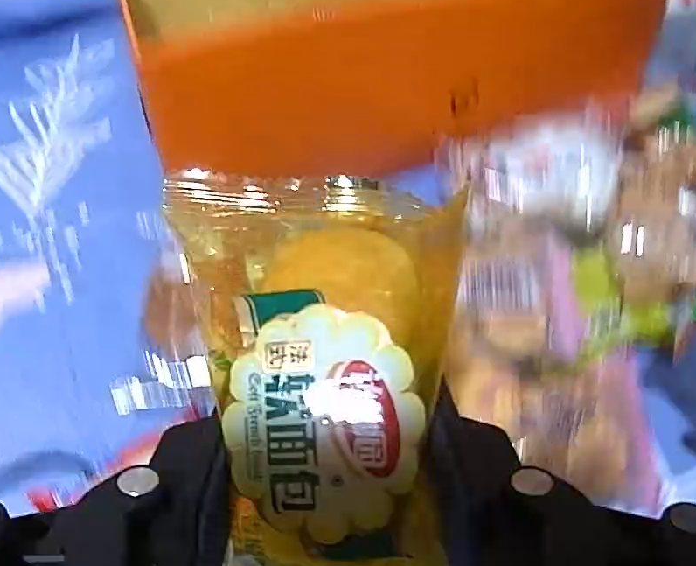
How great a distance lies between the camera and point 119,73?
15.11 inches

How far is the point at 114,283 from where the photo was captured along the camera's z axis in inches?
10.20

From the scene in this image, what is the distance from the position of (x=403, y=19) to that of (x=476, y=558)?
217 millimetres

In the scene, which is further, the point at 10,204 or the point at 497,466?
the point at 10,204

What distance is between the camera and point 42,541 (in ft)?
0.224

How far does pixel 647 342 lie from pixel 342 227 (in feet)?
0.637

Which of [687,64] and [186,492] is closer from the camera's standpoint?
[186,492]

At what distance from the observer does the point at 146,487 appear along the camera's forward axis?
7.5 centimetres

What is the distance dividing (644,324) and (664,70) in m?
0.275

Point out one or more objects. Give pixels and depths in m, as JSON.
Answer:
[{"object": "yellow bread pack", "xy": [331, 354], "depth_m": 0.090}, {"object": "orange box", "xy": [385, 83], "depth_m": 0.246}]

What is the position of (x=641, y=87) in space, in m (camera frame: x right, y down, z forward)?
(0.219, -0.141, 0.338)

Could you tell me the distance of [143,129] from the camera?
33.8 cm

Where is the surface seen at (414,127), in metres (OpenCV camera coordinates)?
(0.036, -0.083, 0.278)

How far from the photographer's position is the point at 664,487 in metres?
0.193

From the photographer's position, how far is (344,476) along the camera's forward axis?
0.292 ft

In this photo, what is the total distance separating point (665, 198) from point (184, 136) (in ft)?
0.765

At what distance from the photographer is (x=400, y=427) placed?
91 millimetres
